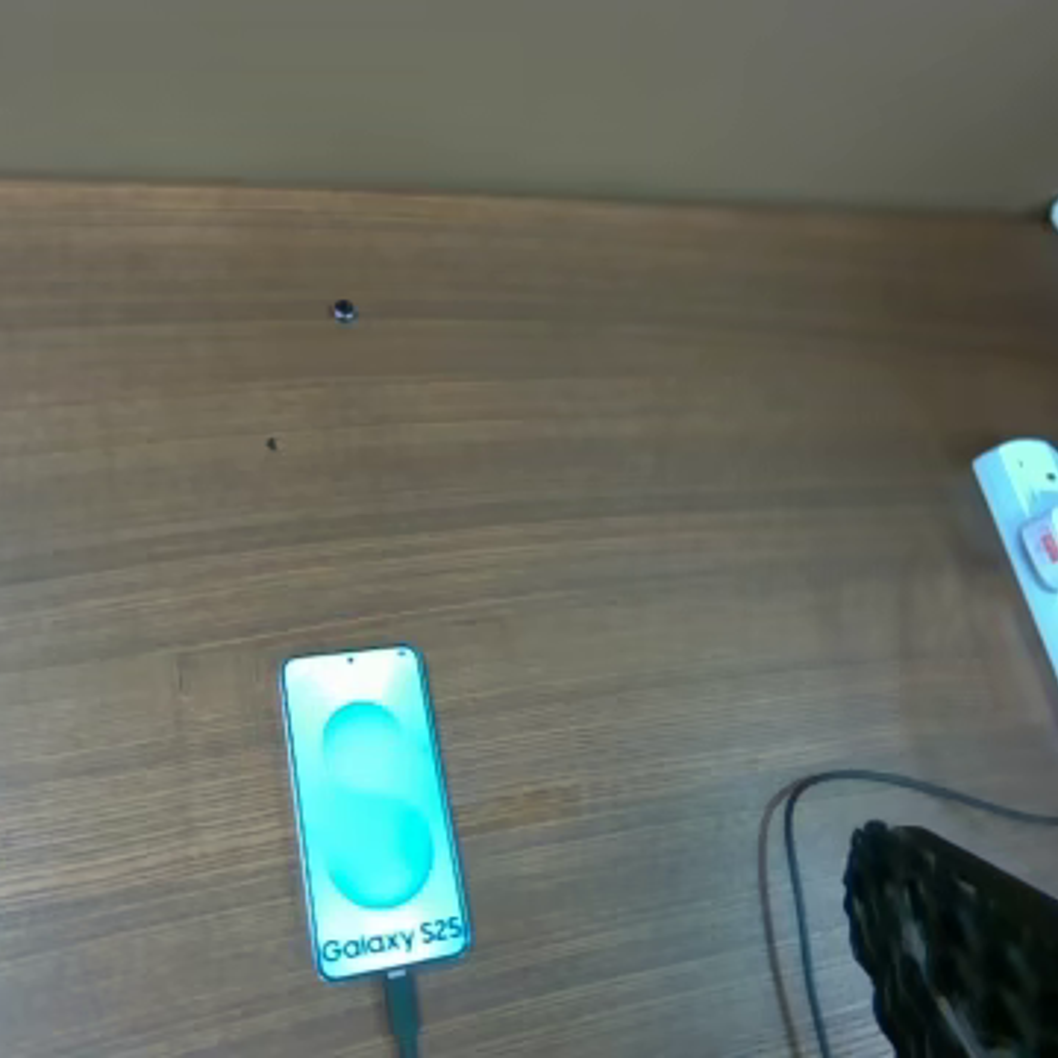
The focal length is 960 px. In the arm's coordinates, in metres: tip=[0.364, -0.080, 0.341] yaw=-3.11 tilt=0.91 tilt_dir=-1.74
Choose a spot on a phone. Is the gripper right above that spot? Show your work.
Phone: at (380, 865)
Going straight down, the gripper lands at: (218, 943)
Offset right in the picture ≈ 0.068 m
Offset up in the picture ≈ 0.034 m
Picture right, in the arm's axes = (cos(yaw), sin(yaw)) = (cos(-3.11), sin(-3.11)) = (-1.000, -0.032)
Picture up, in the arm's axes = (-sin(yaw), cos(yaw)) = (0.032, -1.000)
Move = offset right * picture right + offset up * picture up = 0.068 * (-1.000, -0.032) + 0.034 * (0.032, -1.000) = (-0.067, -0.036) m
Goal = tip + move = (0.364, -0.080) + (-0.067, -0.036) = (0.297, -0.116) m
Length of the move = sqrt((-0.067)^2 + (-0.036)^2) = 0.076 m
Lined up (within 0.02 m)? 0.076 >= 0.02, so no
